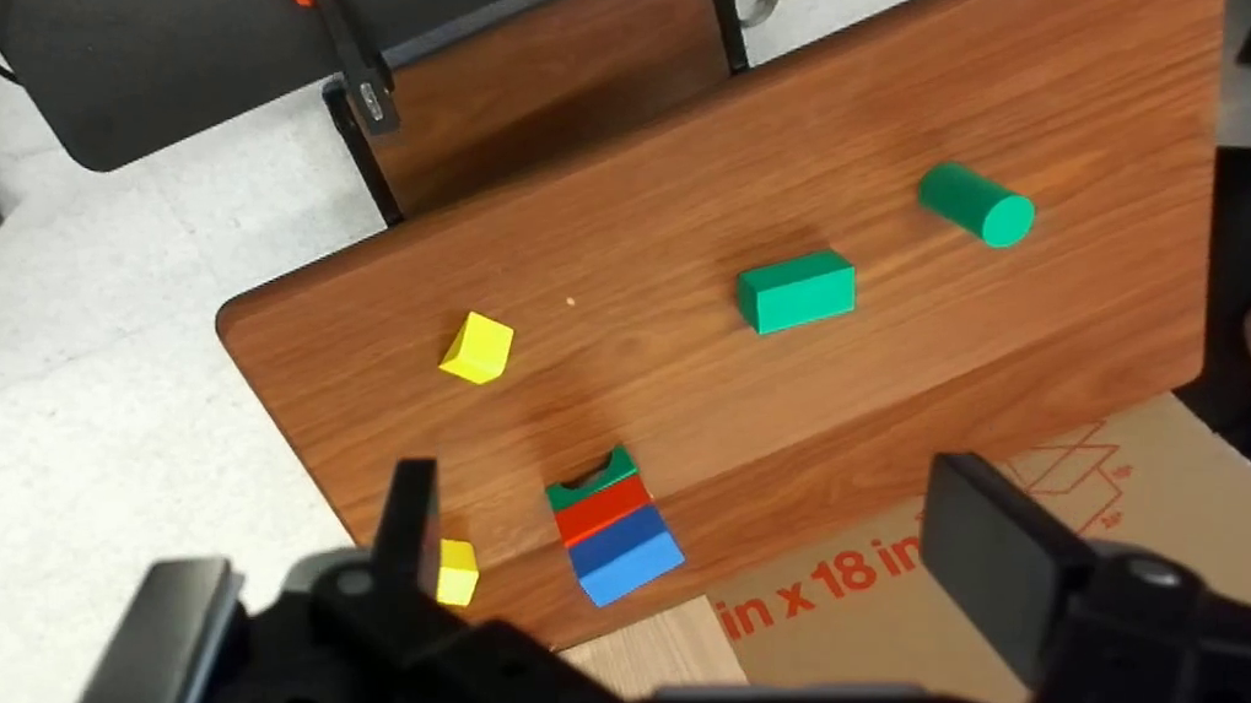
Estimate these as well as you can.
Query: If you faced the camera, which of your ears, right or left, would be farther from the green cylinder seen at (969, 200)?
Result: right
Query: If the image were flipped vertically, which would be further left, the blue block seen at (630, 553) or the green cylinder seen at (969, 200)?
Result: the blue block
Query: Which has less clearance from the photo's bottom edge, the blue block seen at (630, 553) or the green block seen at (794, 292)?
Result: the blue block
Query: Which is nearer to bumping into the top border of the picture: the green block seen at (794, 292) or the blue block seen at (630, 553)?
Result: the green block
